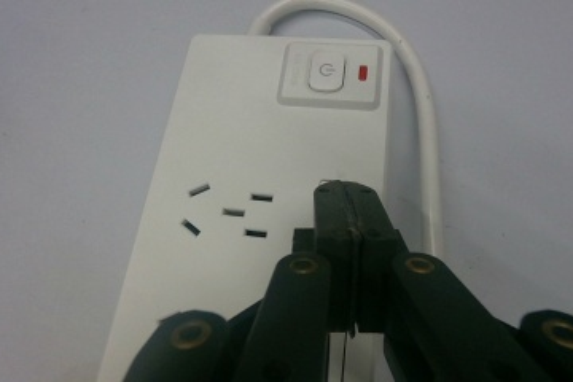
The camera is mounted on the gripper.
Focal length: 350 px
Any idea how wide the power switch at pixel [327, 67] is, in millimetres? Roughly is fine. Don't use digits. Thirteen millimetres
How far into the scene is the power strip at pixel [277, 124], counting from the camera, in millimetres? Roughly is fine. Don't use digits. One hundred thirty millimetres
How far from the camera would you say the power switch at pixel [327, 67] is, in millimetres? Roughly is fine. Don't use digits. One hundred thirty-two millimetres
